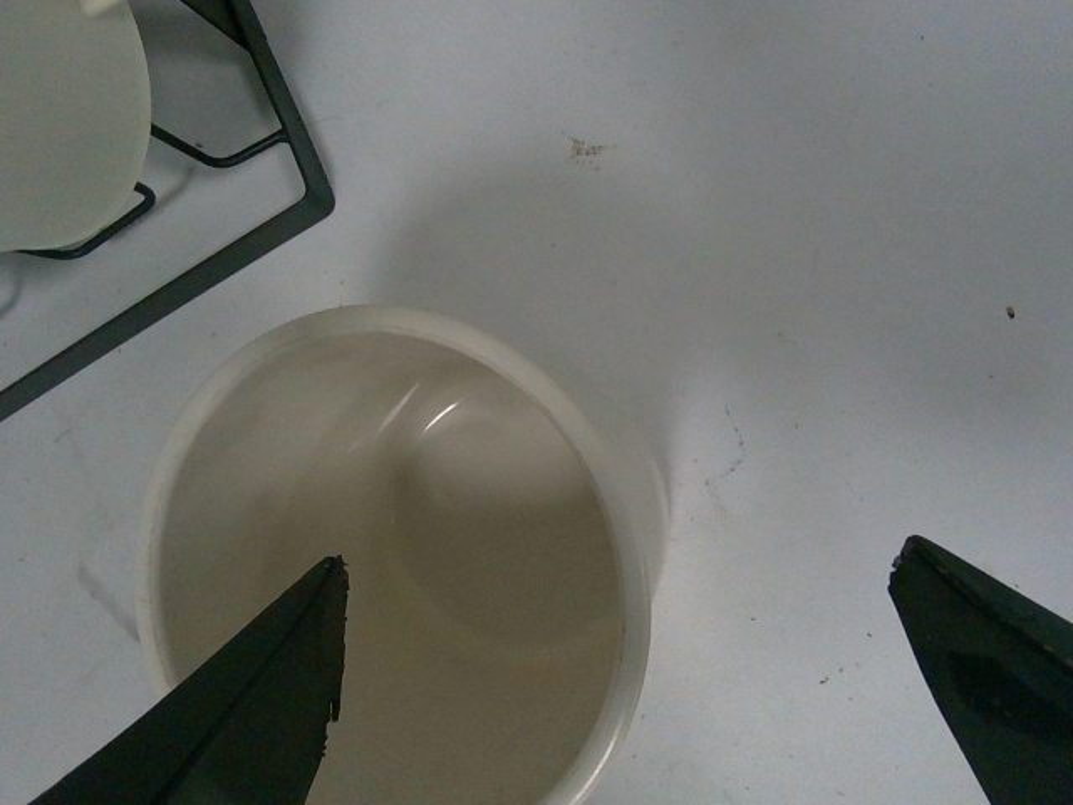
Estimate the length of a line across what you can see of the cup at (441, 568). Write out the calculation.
Real size: about 9.2 cm
Edges: (147, 523), (649, 601)
Size in pixels = sqrt((649 - 147)^2 + (601 - 523)^2) = 508 px
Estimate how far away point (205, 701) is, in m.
0.070
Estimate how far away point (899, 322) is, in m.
0.165
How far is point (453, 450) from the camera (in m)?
0.195
